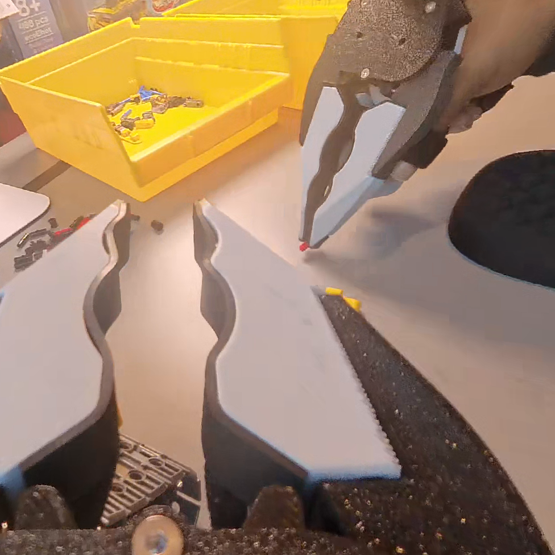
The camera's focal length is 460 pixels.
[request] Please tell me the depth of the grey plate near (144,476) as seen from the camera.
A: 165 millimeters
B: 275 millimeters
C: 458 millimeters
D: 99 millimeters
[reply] A: 165 millimeters
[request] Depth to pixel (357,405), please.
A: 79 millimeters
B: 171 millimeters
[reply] A: 79 millimeters
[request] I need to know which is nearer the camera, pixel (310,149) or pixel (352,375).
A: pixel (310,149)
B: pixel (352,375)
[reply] B: pixel (352,375)
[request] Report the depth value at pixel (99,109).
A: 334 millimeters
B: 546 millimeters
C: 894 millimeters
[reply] A: 334 millimeters
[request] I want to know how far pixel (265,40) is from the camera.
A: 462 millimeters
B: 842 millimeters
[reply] A: 462 millimeters
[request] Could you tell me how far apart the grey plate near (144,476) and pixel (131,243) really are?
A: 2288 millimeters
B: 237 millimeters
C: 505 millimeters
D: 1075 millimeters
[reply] B: 237 millimeters
